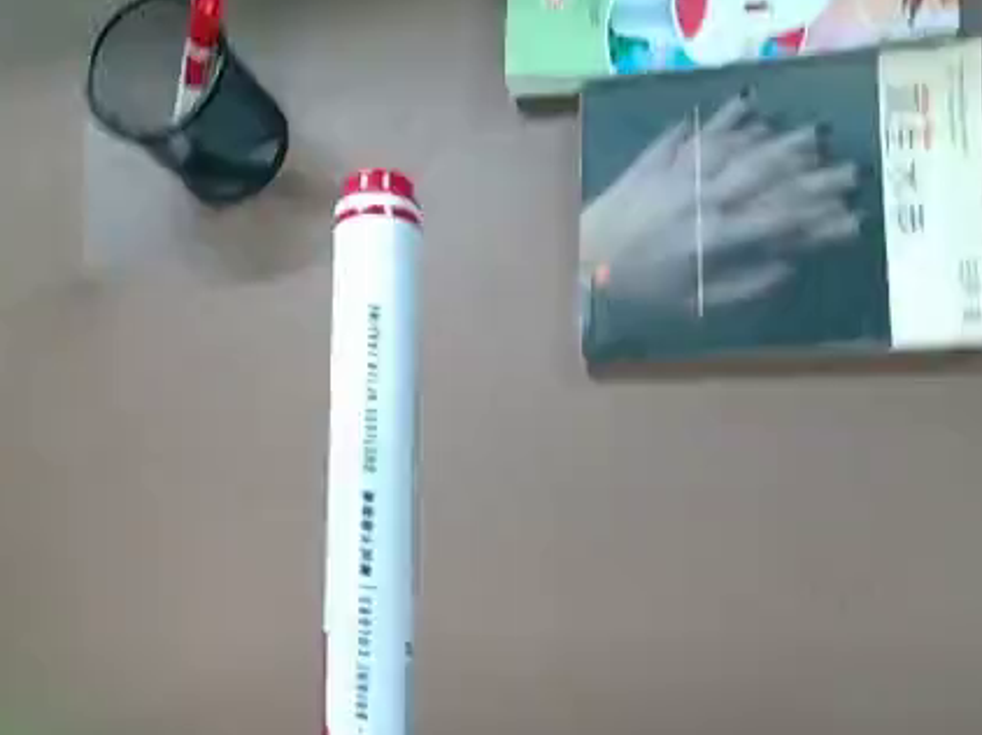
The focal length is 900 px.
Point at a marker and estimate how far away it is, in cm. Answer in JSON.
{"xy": [380, 222], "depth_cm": 14.6}
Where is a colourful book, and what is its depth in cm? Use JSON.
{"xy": [606, 1], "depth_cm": 52.2}
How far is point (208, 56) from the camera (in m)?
0.491
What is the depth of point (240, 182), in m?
0.575
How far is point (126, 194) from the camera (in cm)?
61.1
